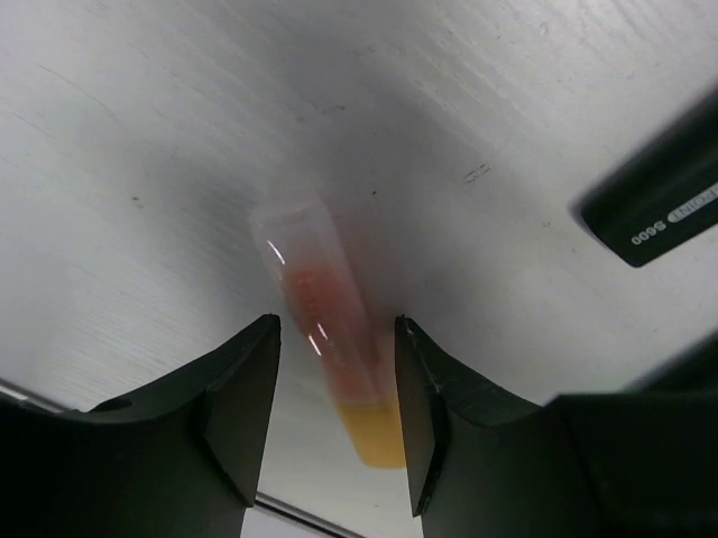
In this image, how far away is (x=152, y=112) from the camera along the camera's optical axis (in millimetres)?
114

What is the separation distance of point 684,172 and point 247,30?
104 mm

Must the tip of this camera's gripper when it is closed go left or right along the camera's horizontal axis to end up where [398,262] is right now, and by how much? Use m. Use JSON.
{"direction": "right", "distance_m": 0.020}

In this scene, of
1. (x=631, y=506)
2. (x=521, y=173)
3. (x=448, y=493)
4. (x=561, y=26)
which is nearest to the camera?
(x=631, y=506)

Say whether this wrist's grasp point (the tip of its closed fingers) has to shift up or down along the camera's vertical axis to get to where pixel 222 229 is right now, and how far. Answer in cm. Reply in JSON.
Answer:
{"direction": "up", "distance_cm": 3.0}

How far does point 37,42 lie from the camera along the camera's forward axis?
10.6 centimetres

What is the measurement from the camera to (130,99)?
113 millimetres

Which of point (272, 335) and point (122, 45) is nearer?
point (122, 45)

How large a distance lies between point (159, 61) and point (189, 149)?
0.074 ft

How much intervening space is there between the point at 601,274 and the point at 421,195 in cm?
6.0

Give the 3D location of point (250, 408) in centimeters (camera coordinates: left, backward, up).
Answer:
(2.5, -11.1, -3.4)

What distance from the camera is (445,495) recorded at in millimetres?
66

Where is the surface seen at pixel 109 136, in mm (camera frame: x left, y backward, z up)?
(66, -119, 38)

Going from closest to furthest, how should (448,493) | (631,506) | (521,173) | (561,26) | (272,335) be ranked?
(631,506), (448,493), (561,26), (521,173), (272,335)

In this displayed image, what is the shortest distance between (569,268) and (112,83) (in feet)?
0.442

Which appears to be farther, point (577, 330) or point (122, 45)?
point (577, 330)

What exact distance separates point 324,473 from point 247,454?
0.124 meters

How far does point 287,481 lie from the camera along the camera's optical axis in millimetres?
228

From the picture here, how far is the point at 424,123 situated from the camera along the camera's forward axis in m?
0.108

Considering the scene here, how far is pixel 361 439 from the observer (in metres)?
0.160

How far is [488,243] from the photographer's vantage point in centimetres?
12.7

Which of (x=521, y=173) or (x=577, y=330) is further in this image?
(x=577, y=330)

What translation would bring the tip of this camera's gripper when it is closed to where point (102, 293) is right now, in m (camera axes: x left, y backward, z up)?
(0.084, -0.008, 0.010)

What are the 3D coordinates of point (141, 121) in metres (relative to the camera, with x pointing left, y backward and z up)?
(0.055, -0.116, 0.040)

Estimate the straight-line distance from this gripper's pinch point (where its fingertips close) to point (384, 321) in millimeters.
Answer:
17

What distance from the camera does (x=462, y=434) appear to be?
0.055 m
